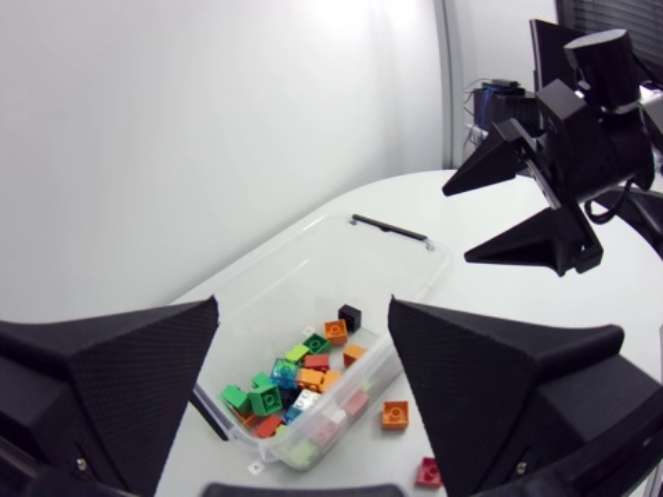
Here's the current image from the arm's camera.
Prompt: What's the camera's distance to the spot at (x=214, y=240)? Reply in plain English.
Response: Estimated at 24.5 in.

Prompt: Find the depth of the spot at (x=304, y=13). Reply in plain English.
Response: About 23.5 in.

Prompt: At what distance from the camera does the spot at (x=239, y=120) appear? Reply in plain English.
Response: The camera is 22.7 in from the spot at (x=239, y=120).

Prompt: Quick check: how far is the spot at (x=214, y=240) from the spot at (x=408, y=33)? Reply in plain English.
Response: 39.9 in or so.

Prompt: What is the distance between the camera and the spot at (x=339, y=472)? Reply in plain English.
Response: I'd estimate 11.5 in.

